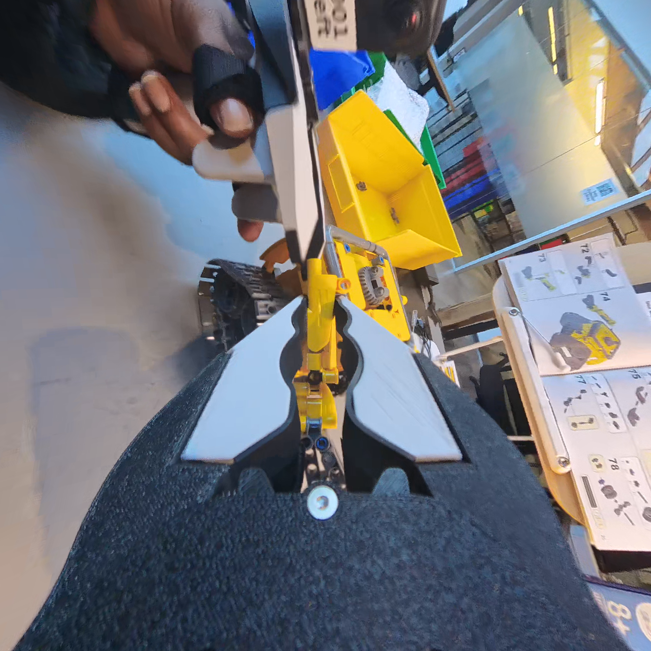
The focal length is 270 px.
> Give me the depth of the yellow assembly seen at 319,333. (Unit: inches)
5 in
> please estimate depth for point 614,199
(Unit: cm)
304 cm
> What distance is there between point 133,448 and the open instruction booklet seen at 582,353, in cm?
47 cm
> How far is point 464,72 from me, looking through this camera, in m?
4.66 m
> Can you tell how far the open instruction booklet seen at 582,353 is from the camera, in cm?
35 cm
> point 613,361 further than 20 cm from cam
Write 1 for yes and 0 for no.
1
